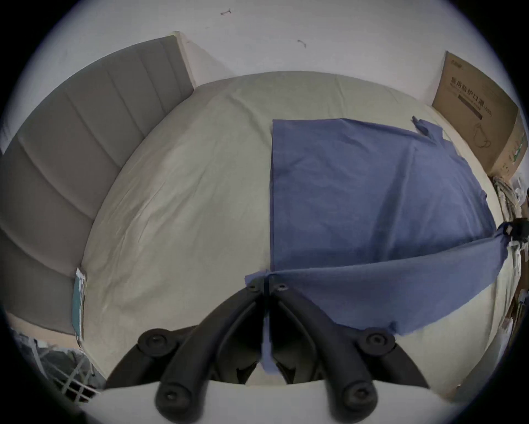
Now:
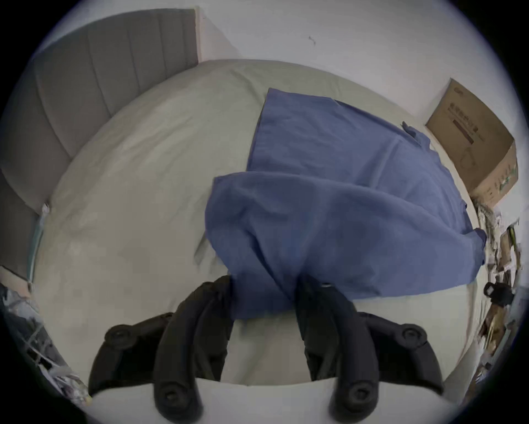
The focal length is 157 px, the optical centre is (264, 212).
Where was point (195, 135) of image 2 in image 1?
[213, 201]
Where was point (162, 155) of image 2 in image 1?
[186, 228]
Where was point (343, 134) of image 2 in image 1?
[357, 166]
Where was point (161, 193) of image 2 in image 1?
[196, 271]
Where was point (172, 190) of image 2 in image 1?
[206, 269]
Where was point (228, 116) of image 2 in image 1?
[239, 170]
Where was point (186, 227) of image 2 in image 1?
hidden
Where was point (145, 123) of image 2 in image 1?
[158, 182]
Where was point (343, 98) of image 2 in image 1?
[349, 110]
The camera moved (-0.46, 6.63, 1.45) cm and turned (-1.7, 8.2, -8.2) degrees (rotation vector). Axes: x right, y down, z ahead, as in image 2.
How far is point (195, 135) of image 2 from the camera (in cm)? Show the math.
Match in image 1: (213, 201)
Lens distortion: too large to triangulate
Depth by eye ≈ 17.2 cm
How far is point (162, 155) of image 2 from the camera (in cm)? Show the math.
Match in image 1: (186, 228)
Lens distortion: too large to triangulate
Depth by eye ≈ 15.3 cm
